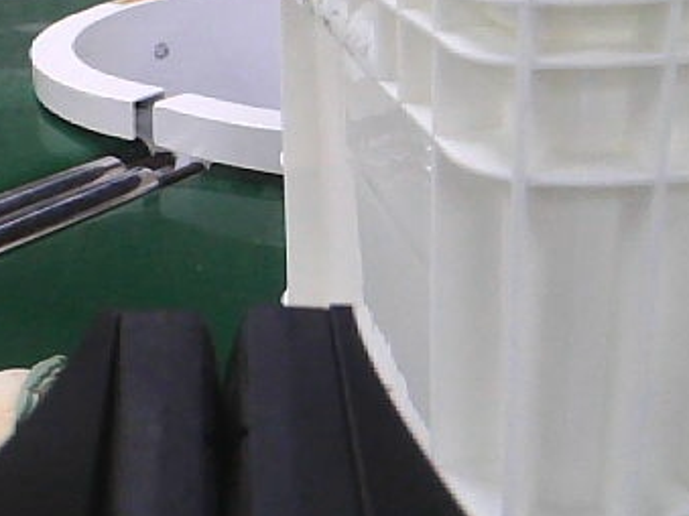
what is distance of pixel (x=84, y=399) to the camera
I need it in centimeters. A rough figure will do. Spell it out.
ten centimetres
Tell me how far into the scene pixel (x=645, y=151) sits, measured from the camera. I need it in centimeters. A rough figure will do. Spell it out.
twenty-one centimetres
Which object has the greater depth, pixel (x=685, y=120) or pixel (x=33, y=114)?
pixel (x=33, y=114)
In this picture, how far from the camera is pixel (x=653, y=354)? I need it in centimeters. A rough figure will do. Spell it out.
twenty-two centimetres
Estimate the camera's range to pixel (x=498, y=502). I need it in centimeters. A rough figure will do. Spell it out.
twenty-five centimetres
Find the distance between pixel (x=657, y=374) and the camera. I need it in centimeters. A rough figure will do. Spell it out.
twenty-three centimetres
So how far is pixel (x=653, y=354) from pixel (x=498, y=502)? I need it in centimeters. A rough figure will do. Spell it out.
five centimetres
